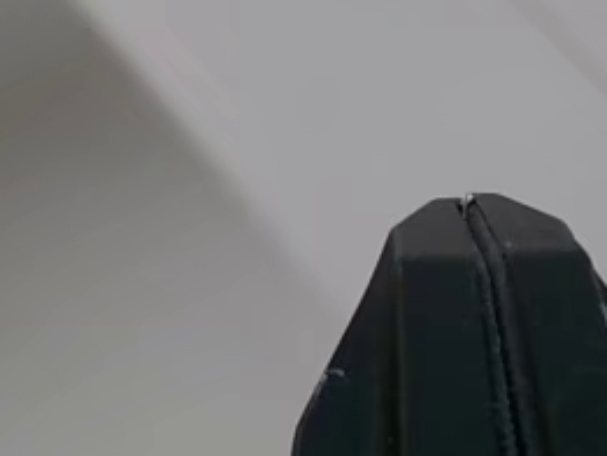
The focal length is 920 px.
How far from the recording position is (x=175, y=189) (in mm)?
186

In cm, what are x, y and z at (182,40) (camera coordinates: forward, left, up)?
(20.9, 2.7, 4.3)

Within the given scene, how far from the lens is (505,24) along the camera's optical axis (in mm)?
238

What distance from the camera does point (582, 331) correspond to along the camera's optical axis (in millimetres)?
68

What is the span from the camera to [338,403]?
0.069m

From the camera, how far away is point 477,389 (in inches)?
2.55

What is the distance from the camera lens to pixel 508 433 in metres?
0.062

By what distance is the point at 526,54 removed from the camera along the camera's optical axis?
232 mm

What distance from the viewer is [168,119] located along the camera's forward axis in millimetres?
196

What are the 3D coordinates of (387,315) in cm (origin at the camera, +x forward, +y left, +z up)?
(7.5, -0.7, -0.7)

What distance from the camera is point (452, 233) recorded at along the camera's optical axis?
8.1 cm

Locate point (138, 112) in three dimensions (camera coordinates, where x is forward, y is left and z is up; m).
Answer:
(0.195, 0.034, 0.024)
